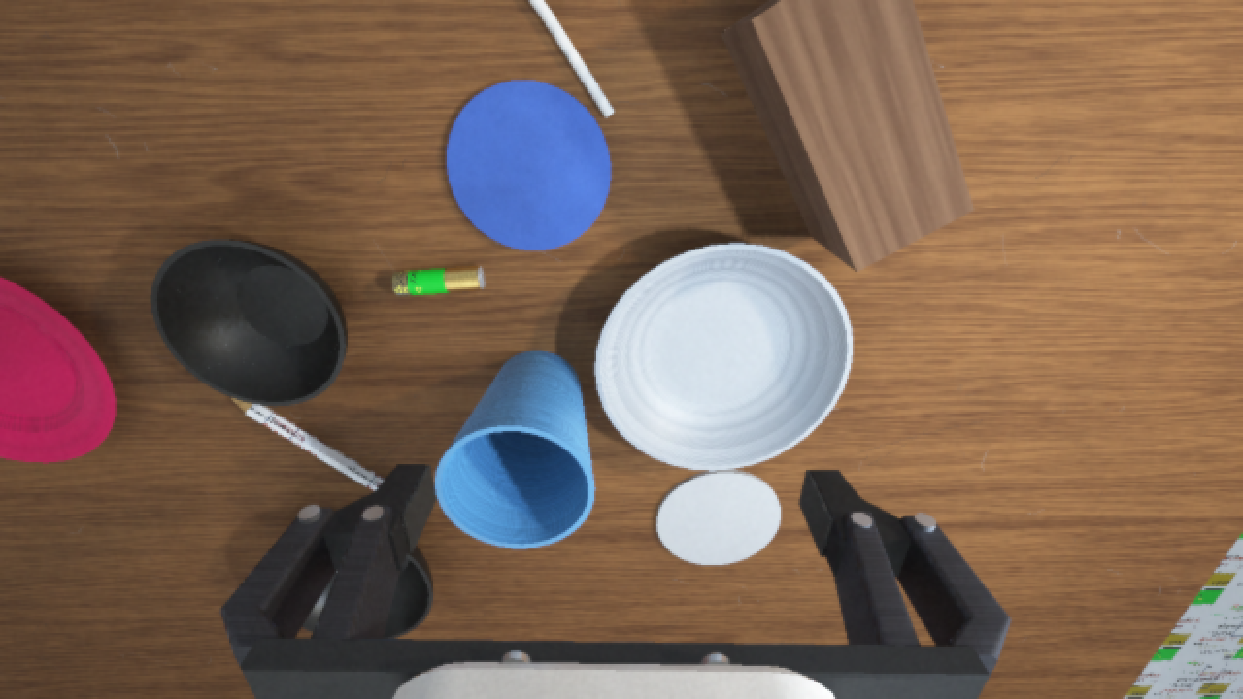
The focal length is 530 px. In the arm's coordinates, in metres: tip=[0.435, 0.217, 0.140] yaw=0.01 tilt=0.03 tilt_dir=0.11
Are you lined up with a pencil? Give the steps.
Pencil: pixel (311, 443)
Spot straight below the gripper: (612, 270)
Offset right in the picture ~ -0.203 m
Offset up in the picture ~ -0.120 m
Picture right, in the arm's axes = (cos(yaw), sin(yaw)) = (cos(0.01), sin(0.01)) = (1.000, 0.010)
Picture up, in the arm's axes = (-sin(yaw), cos(yaw)) = (-0.010, 1.000)
Move = offset right * picture right + offset up * picture up = -0.203 * (1.000, 0.010) + (-0.120) * (-0.010, 1.000) = (-0.202, -0.122) m
Target = tip + move = (0.435, 0.217) + (-0.202, -0.122) = (0.233, 0.095) m
Distance to move = sqrt((-0.202)**2 + (-0.122)**2) = 0.236 m
Lined up (within 0.02 m)? 0.236 >= 0.02, so no
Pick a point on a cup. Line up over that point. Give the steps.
Cup: pixel (519, 466)
Spot straight below the gripper: (612, 270)
Offset right in the picture ~ -0.056 m
Offset up in the picture ~ -0.110 m
Picture right, in the arm's axes = (cos(yaw), sin(yaw)) = (cos(0.01), sin(0.01)) = (1.000, 0.010)
Picture up, in the arm's axes = (-sin(yaw), cos(yaw)) = (-0.010, 1.000)
Move = offset right * picture right + offset up * picture up = -0.056 * (1.000, 0.010) + (-0.110) * (-0.010, 1.000) = (-0.055, -0.111) m
Target = tip + move = (0.435, 0.217) + (-0.055, -0.111) = (0.380, 0.106) m
Distance to move = sqrt((-0.055)**2 + (-0.111)**2) = 0.124 m
Lined up already (within 0.02 m)? 0.124 >= 0.02, so no
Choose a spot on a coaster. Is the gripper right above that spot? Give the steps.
Coaster: pixel (529, 166)
Spot straight below the gripper: (612, 270)
Offset right in the picture ~ -0.044 m
Offset up in the picture ~ 0.059 m
Picture right, in the arm's axes = (cos(yaw), sin(yaw)) = (cos(0.01), sin(0.01)) = (1.000, 0.010)
Picture up, in the arm's axes = (-sin(yaw), cos(yaw)) = (-0.010, 1.000)
Move = offset right * picture right + offset up * picture up = -0.044 * (1.000, 0.010) + 0.059 * (-0.010, 1.000) = (-0.045, 0.059) m
Target = tip + move = (0.435, 0.217) + (-0.045, 0.059) = (0.390, 0.276) m
Distance to move = sqrt((-0.045)**2 + 0.059**2) = 0.074 m
Lined up (within 0.02 m)? 0.074 >= 0.02, so no
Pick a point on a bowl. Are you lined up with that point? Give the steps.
Bowl: pixel (723, 356)
Spot straight below the gripper: (612, 270)
Offset right in the picture ~ 0.072 m
Offset up in the picture ~ -0.057 m
Picture right, in the arm's axes = (cos(yaw), sin(yaw)) = (cos(0.01), sin(0.01)) = (1.000, 0.010)
Picture up, in the arm's axes = (-sin(yaw), cos(yaw)) = (-0.010, 1.000)
Move = offset right * picture right + offset up * picture up = 0.072 * (1.000, 0.010) + (-0.057) * (-0.010, 1.000) = (0.073, -0.056) m
Target = tip + move = (0.435, 0.217) + (0.073, -0.056) = (0.508, 0.161) m
Distance to move = sqrt(0.073**2 + (-0.056)**2) = 0.092 m
Lined up (within 0.02 m)? 0.092 >= 0.02, so no
